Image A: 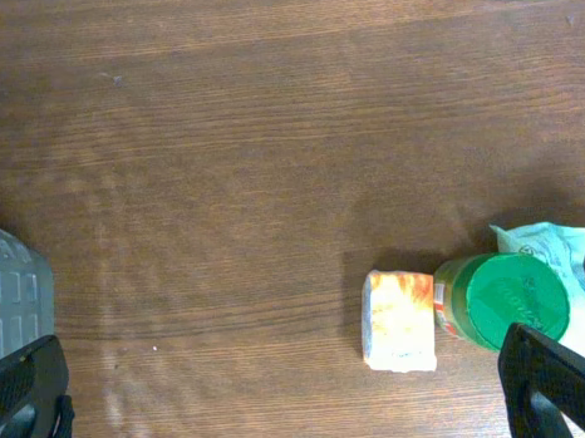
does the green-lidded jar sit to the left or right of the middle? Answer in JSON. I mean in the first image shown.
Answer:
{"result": "right"}
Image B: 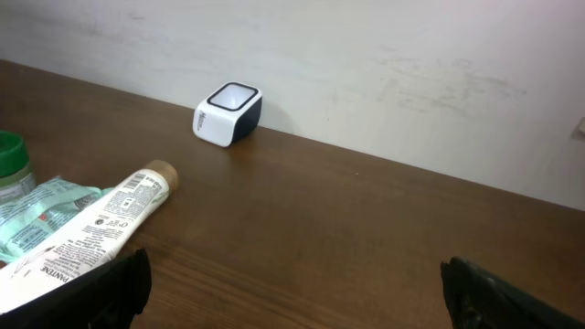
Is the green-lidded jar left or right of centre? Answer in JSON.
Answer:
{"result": "left"}
